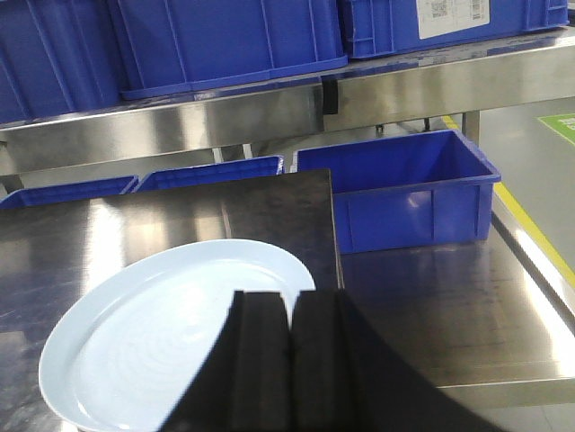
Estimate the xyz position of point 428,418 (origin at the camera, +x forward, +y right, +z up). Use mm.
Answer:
(69, 21, -33)

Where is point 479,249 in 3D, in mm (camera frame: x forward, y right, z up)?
(1059, 444, -106)

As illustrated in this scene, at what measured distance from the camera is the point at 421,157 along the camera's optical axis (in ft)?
4.206

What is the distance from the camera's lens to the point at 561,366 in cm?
72.8

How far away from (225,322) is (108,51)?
2.222 feet

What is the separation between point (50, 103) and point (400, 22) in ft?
1.649

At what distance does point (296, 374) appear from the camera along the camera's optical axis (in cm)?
8.8

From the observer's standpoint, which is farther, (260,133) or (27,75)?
(27,75)

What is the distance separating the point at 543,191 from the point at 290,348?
7.446ft

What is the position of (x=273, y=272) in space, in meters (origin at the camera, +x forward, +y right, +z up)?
(0.359, -0.012, -0.055)

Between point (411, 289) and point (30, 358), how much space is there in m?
0.792

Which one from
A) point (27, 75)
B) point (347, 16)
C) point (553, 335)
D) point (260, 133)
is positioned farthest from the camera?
point (553, 335)

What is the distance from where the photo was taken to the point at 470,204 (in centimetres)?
104.6

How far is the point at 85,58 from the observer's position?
622 mm

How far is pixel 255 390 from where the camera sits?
82 mm

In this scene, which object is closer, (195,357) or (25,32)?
(195,357)

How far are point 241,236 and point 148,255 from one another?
0.092 m

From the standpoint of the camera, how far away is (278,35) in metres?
0.668

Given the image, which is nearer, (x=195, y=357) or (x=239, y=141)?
(x=195, y=357)

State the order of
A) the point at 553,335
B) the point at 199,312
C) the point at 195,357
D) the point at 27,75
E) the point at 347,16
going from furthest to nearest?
1. the point at 553,335
2. the point at 347,16
3. the point at 27,75
4. the point at 199,312
5. the point at 195,357

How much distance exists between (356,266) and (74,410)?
86.7cm

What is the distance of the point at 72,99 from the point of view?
0.620 metres

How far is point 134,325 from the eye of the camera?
0.341 meters
